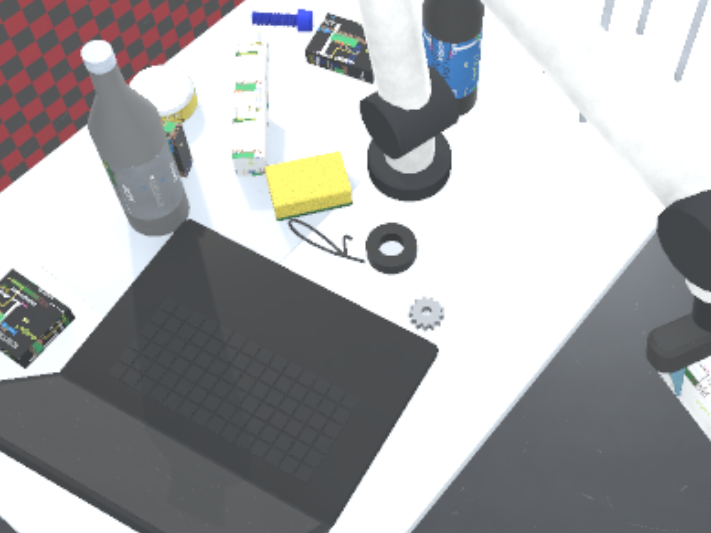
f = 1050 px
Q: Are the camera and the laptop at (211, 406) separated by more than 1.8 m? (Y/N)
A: N
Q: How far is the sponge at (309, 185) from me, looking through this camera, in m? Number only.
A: 1.31
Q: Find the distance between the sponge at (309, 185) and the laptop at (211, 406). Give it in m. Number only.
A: 0.30
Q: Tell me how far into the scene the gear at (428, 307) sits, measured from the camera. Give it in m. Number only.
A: 1.25
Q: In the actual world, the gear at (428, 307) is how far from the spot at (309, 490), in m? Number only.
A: 0.26
